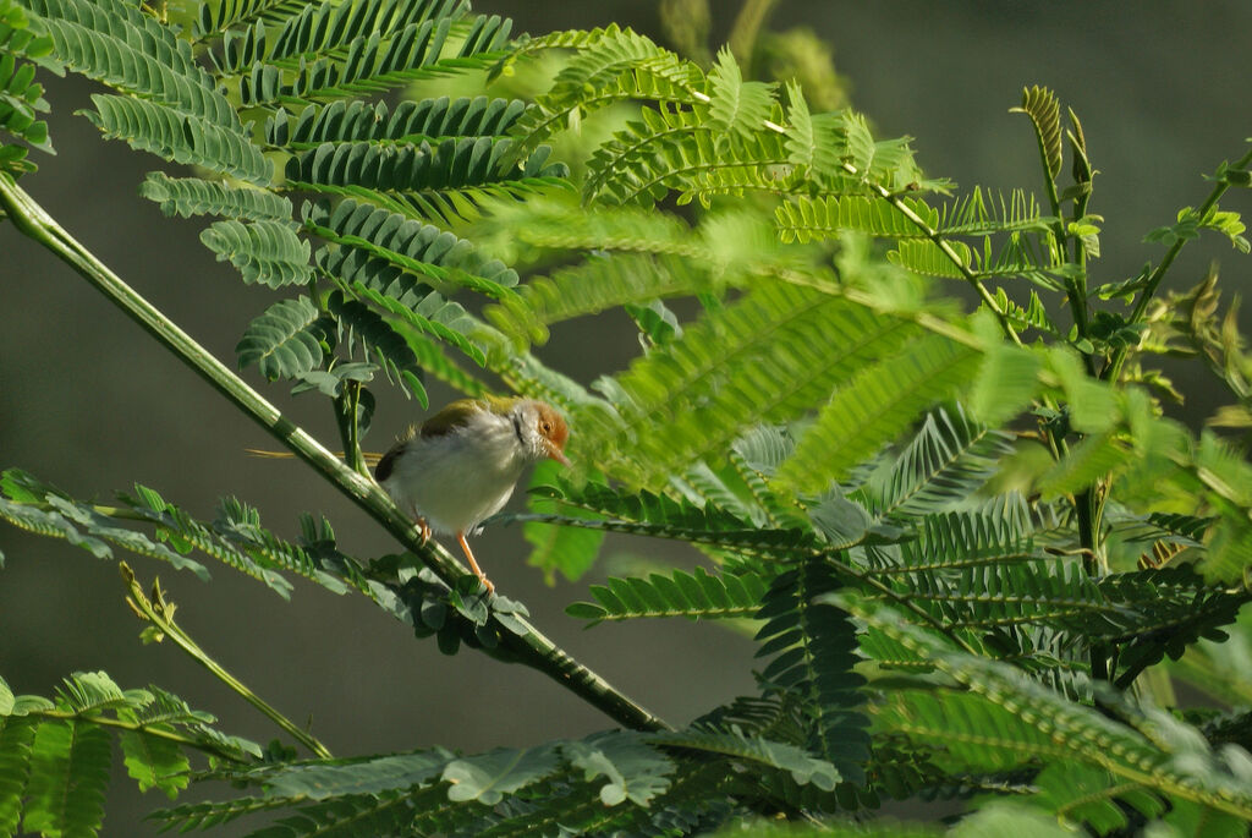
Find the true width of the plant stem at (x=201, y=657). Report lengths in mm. Approximately 4 mm.
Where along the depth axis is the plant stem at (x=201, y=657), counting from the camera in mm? Approximately 701 mm.
